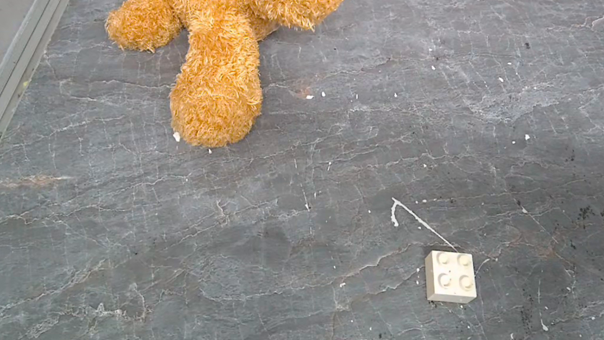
In the real world, how wide is the white brick at pixel <451, 276>? Answer in a sentence. Answer: The real-world width of the white brick at pixel <451, 276> is close to 0.035 metres.
Camera distance of the white brick at pixel <451, 276>? Answer in a sentence. Answer: Along the camera's viewing axis, the white brick at pixel <451, 276> is 0.296 metres out.
